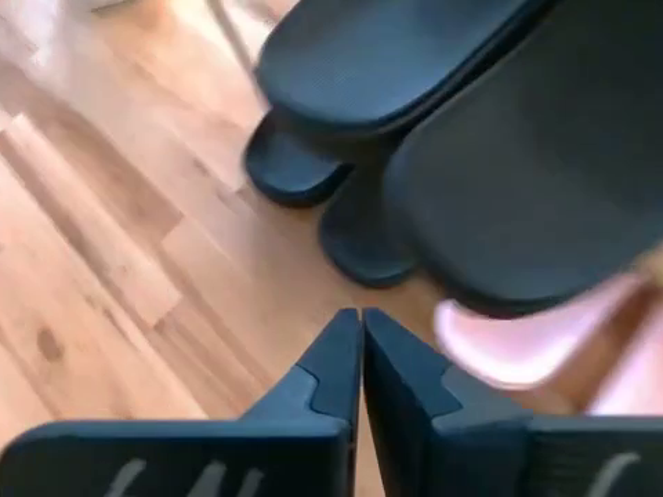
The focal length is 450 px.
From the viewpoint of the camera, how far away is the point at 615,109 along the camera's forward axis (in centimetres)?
15.2

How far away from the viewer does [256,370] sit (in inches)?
12.62

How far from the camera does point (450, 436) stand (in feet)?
0.176

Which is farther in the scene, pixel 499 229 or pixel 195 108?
pixel 195 108

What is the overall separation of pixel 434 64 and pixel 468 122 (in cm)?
2.7

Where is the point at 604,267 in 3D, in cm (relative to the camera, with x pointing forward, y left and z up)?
(13.4, -8.1, -0.6)

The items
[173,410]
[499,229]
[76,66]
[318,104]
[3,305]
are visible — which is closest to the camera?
[499,229]

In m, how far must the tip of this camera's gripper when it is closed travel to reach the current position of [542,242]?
0.066

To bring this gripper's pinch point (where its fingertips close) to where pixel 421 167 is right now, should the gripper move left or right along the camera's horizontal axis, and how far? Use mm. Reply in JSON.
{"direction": "right", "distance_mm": 22}

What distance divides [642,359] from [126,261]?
1.239 feet

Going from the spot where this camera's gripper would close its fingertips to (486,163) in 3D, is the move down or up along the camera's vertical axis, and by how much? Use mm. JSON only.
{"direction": "up", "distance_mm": 47}

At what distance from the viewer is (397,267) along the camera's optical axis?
322mm

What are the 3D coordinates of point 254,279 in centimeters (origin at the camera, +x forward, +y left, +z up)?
(34.2, 5.9, -2.4)

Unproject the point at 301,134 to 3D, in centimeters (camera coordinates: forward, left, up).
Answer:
(17.0, 1.1, 4.3)

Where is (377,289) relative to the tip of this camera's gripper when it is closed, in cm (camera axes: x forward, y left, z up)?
(21.4, -2.5, -1.0)

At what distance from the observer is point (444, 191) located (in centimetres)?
14.6

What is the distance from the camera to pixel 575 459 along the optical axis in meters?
0.036

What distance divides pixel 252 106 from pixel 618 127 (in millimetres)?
304

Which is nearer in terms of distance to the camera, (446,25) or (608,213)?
(608,213)

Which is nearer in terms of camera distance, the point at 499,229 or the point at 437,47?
the point at 499,229

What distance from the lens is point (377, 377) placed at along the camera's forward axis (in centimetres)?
8.5

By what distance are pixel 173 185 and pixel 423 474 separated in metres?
0.364

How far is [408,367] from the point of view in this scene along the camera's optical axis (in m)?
0.074

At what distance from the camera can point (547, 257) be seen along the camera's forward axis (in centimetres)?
13.6

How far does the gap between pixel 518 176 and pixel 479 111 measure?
0.027 meters

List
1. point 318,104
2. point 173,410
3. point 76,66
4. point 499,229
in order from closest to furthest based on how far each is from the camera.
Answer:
point 499,229 → point 318,104 → point 173,410 → point 76,66
